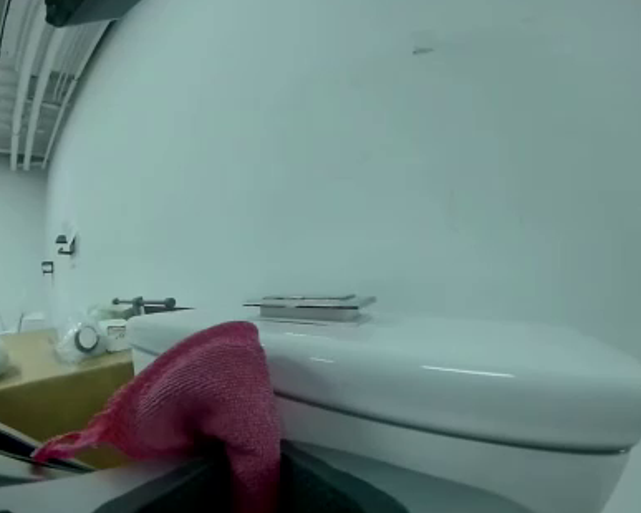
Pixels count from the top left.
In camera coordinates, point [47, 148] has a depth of 183 cm.
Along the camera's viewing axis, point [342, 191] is 33 cm out.
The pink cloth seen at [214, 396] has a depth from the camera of 8 cm.
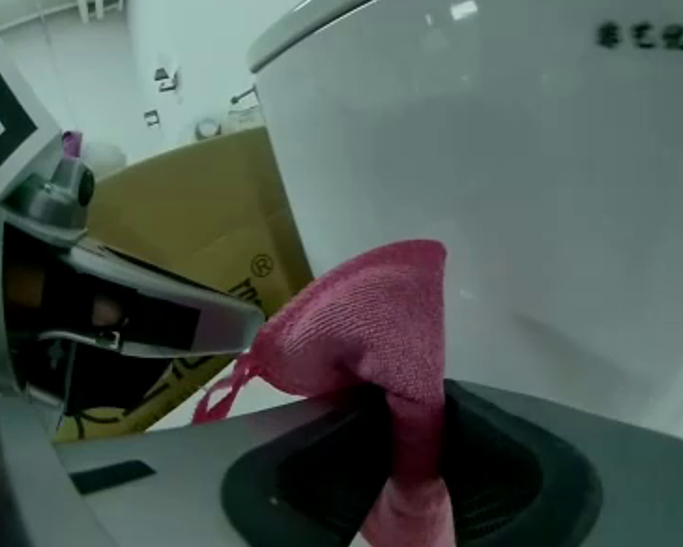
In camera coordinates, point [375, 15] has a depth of 11 cm.
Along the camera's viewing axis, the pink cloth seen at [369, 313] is 10 cm out.
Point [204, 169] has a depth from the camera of 34 cm.
